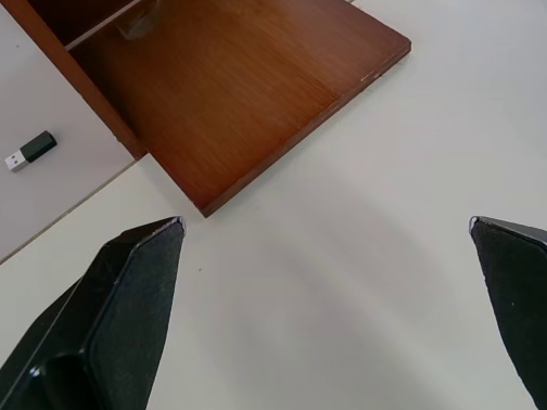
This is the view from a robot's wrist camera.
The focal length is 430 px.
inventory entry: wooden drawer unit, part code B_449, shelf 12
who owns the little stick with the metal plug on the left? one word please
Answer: unknown
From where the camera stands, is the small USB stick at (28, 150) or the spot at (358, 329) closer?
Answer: The spot at (358, 329) is closest.
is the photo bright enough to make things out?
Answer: yes, it's lit well enough to see the objects clearly, with some soft shadows on the white surface.
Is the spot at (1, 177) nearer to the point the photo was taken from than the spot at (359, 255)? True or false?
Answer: false
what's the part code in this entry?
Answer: the part code is B_449.
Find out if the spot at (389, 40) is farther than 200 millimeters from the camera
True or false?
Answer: true
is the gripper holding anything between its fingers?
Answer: no, there's nothing between the gripper's fingers.
